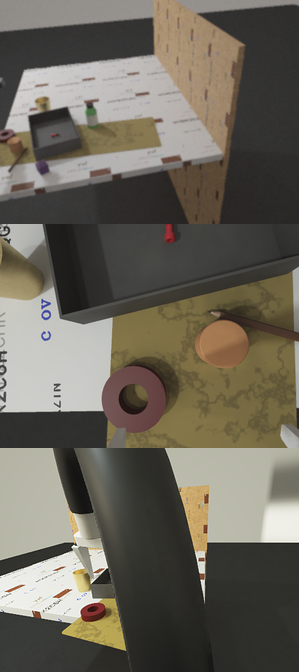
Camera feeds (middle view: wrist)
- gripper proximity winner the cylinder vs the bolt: The cylinder
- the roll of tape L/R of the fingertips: Left
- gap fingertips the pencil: 155 mm
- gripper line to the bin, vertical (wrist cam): Up 108 mm
